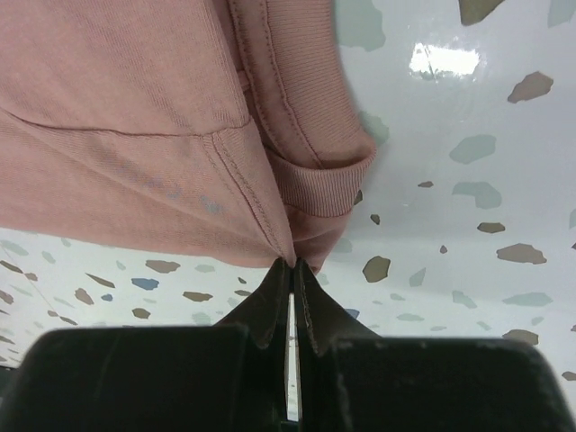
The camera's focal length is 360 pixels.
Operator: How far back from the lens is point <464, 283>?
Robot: 6.6 inches
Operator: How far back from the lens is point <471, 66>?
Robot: 3.9 inches
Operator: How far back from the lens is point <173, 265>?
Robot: 7.6 inches
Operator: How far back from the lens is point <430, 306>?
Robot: 7.3 inches
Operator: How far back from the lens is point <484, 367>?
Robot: 1.2 inches
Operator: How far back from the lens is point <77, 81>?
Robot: 4.6 inches
